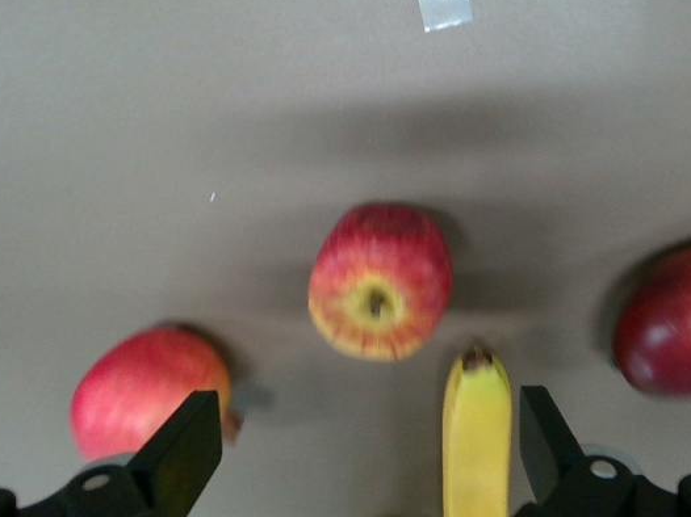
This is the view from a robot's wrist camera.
Question: After an up-down flip of the picture, where would the pinkish-red round fruit located at (x=143, y=392) sit relative to the apple: right or left?
Answer: Left.

Question: Picture this frame reflected across its horizontal center line. On which side of the pinkish-red round fruit located at (x=143, y=392), right or left, does the apple land?
Answer: Right.

Question: If a horizontal line swept down the image from its top edge, which would it touch first, the pinkish-red round fruit located at (x=143, y=392) or the apple?
Answer: The apple.

